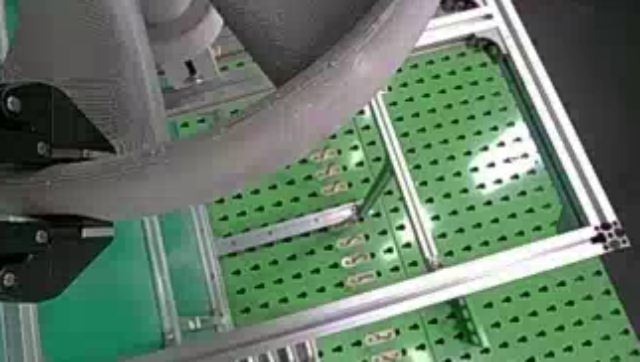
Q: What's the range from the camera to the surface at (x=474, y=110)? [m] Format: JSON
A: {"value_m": 1.280}
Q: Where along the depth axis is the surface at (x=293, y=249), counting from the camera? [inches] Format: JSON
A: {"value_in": 44.6}
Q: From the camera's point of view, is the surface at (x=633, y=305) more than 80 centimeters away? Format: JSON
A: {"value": true}
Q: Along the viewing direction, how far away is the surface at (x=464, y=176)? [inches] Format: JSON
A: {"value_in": 48.0}
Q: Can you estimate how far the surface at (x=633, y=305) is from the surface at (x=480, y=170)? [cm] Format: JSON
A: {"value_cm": 54.5}
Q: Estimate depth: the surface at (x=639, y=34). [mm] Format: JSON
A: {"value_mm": 1462}
